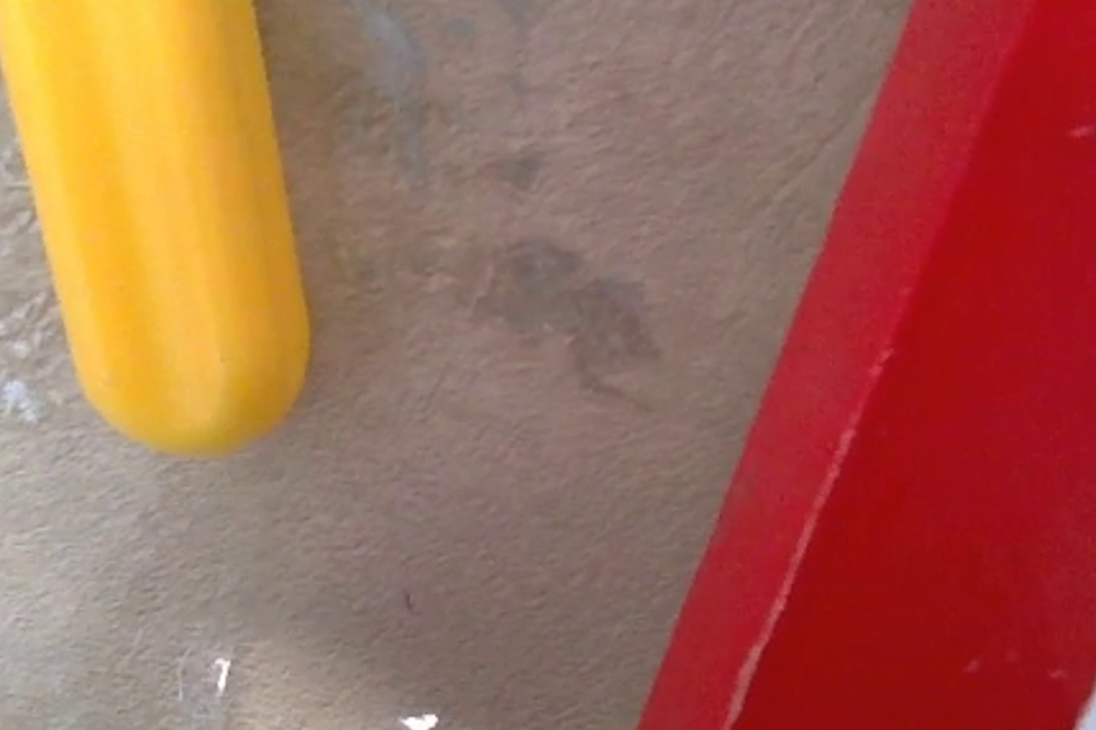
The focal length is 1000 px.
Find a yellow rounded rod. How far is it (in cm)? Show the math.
Position in the image: (147, 129)
Edge pixels: (25, 162), (273, 112)
Size in pixels = √((273 − 25)² + (162 − 112)²) = 253 px
Real size ≈ 1.8 cm
Depth = focal length × real size / size in pixels = 1000 × 1.8 / 253 = 7.1 cm
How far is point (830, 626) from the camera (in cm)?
6.2
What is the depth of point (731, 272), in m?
0.086
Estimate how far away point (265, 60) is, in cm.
8.3
